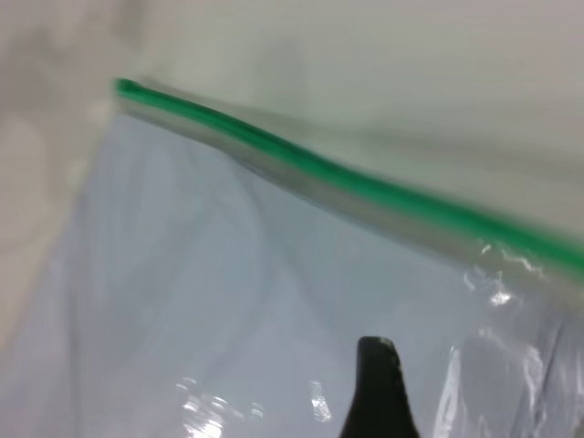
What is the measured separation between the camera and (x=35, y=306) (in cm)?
35.7

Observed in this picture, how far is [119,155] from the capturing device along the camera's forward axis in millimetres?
341

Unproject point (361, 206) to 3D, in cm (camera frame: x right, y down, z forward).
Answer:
(3.2, -0.7, 23.4)

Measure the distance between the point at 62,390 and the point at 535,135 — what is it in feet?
0.924

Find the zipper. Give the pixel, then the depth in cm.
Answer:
(365, 188), 23.5 cm

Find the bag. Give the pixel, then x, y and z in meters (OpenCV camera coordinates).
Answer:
(229, 301), at (-0.027, 0.037, 0.264)

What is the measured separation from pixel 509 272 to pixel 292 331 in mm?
93

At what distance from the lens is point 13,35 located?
0.458 m

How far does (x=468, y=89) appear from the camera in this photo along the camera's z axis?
0.712ft

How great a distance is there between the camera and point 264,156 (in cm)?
27.1

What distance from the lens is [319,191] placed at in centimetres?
24.8

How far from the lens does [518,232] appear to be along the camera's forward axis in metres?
0.197

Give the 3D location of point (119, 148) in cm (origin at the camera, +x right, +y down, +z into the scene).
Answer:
(-10.3, -4.6, 34.3)

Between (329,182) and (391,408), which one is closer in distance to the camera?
(391,408)

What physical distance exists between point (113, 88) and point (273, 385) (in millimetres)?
223

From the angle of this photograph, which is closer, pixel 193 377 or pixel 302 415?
pixel 302 415

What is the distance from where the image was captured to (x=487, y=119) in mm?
210

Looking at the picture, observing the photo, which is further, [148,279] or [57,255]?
[57,255]

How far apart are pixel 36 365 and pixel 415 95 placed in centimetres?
27.4
